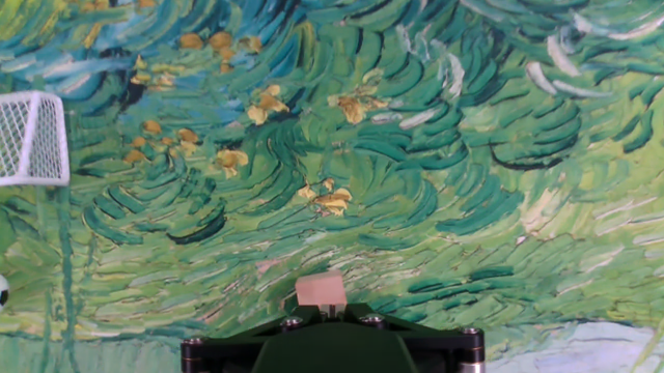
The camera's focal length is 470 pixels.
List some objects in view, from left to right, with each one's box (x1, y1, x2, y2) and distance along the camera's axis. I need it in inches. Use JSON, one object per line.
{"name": "black and white ball", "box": [0, 276, 9, 311], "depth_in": 12.0}
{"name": "white toy goal", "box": [0, 91, 70, 187], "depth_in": 11.4}
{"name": "pink cube", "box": [296, 269, 347, 307], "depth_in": 11.7}

